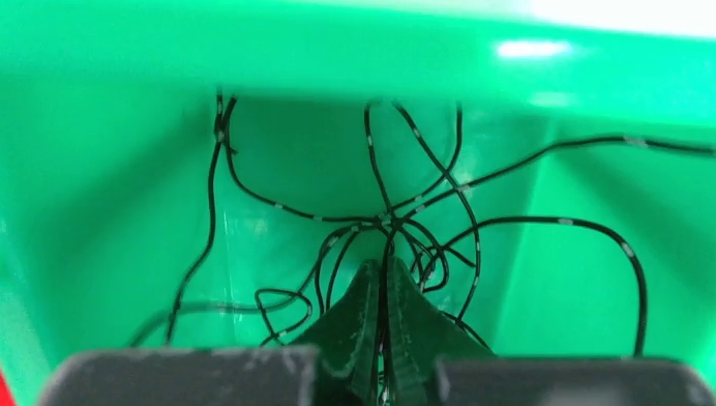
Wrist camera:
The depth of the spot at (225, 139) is 15 centimeters.
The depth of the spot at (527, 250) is 16 centimeters.
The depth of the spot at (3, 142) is 7 centimeters.
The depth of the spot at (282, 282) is 17 centimeters.
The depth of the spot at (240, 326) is 18 centimeters.
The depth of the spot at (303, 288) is 17 centimeters.
